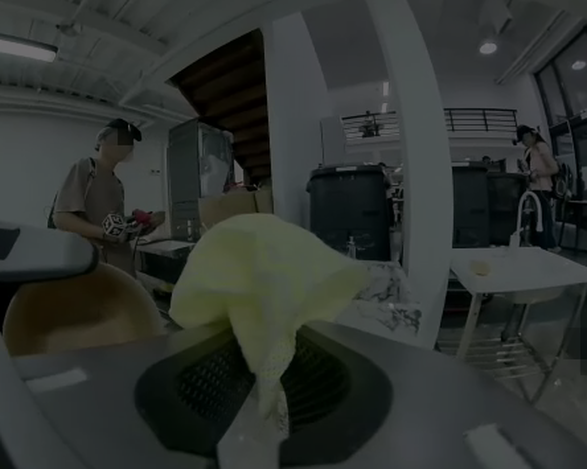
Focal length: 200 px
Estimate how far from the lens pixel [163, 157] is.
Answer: about 10.0 feet
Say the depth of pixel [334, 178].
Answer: about 4.3 feet
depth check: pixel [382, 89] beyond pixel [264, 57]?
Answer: yep
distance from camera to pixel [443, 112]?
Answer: about 2.5 feet
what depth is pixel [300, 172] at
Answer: about 5.5 feet
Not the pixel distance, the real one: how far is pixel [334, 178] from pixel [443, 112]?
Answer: about 2.5 feet
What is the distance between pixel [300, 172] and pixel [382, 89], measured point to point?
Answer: about 18.5 feet
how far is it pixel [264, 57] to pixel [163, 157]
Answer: about 8.5 feet
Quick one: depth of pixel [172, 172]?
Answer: about 5.9 feet
